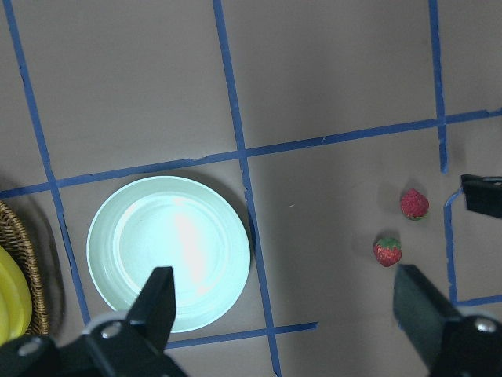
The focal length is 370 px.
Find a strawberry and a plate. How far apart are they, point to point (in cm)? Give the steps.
Strawberry: pixel (386, 249), depth ≈ 43.6 cm
Plate: pixel (165, 220), depth ≈ 45.4 cm
Difference in the image plane ≈ 26.9 cm
Depth difference = 45.4 − 43.6 = 1.8 cm
Total distance = √(difference in the image plane² + depth difference²) = √(26.9² + 1.8²) = 27.0 cm
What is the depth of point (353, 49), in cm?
41.8
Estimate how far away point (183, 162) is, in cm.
44.6
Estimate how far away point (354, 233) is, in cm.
45.9
